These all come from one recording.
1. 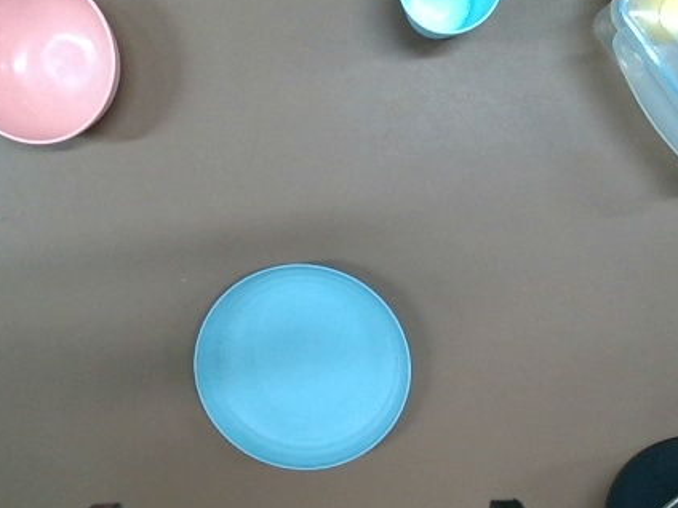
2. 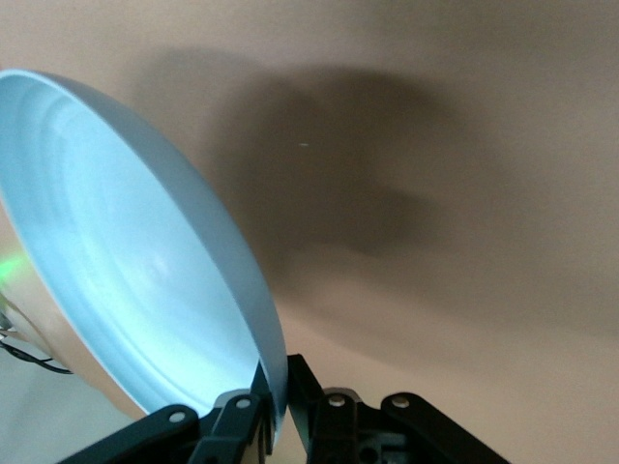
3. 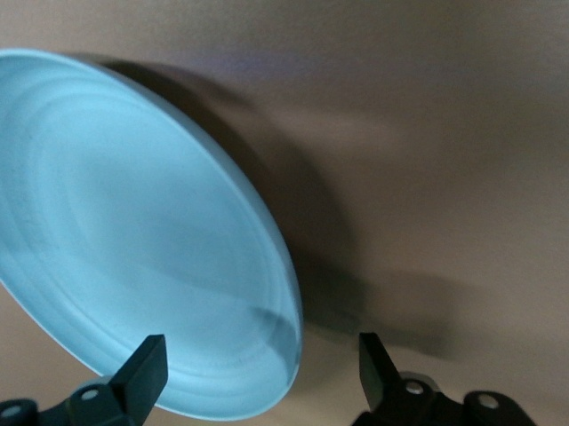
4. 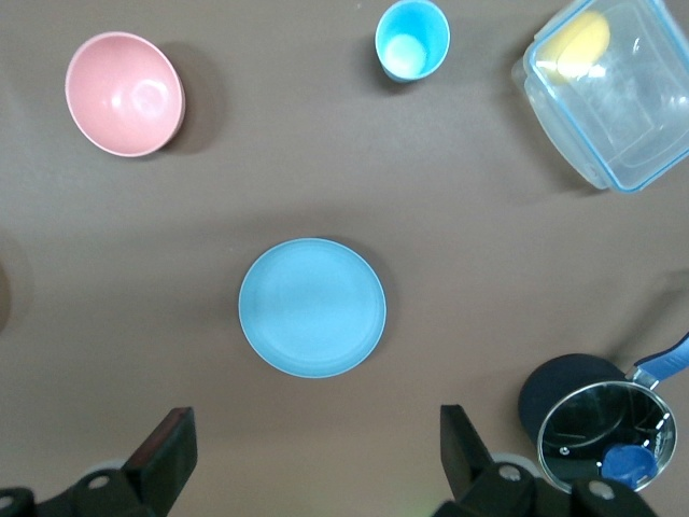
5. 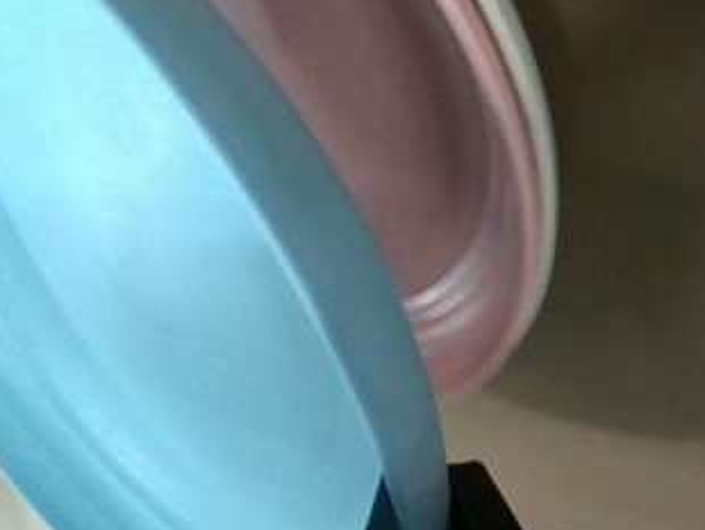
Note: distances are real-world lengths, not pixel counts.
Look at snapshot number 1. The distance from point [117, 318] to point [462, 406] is thirty-five centimetres.
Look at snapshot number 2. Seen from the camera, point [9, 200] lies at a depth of nineteen centimetres.
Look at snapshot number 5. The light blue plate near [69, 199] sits twenty-one centimetres from the camera.
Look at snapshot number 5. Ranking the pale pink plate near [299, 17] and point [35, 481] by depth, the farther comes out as point [35, 481].
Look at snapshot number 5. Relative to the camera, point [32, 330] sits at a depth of twenty-five centimetres.
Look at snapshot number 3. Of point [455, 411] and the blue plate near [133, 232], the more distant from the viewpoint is the blue plate near [133, 232].
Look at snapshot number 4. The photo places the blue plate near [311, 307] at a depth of fifty-nine centimetres.
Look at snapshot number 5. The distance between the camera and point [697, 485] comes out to twenty-six centimetres.
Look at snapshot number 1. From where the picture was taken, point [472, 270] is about fifty-eight centimetres away.
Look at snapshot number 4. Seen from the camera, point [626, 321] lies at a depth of fifty-eight centimetres.
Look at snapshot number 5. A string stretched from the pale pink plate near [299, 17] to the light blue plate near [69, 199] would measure seven centimetres.
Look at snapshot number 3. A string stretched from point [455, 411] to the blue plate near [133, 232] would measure sixteen centimetres.
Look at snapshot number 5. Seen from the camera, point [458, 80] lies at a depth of eighteen centimetres.
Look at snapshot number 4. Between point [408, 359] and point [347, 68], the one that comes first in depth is point [347, 68].
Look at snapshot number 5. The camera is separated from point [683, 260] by twenty-one centimetres.
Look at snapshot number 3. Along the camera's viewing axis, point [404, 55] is ten centimetres out.
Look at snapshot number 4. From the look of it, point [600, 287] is fifty-seven centimetres from the camera.
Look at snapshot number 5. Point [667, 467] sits twenty-seven centimetres from the camera.
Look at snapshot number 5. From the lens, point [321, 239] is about twelve centimetres away.
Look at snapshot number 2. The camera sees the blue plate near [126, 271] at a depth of twenty-two centimetres.
